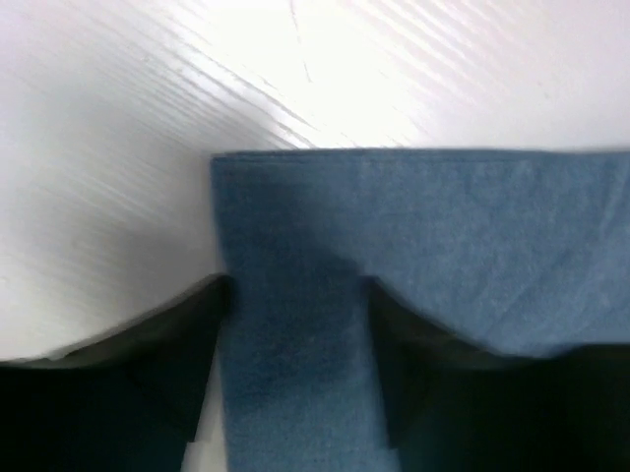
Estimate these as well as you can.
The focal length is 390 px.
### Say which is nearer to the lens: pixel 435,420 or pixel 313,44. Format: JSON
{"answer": "pixel 435,420"}

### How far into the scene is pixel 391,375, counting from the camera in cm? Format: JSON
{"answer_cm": 9.8}

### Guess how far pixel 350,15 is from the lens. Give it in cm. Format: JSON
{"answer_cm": 13.1}

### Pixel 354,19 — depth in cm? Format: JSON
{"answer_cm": 13.2}

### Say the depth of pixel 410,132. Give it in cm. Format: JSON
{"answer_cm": 14.5}

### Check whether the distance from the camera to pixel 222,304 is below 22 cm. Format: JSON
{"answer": true}

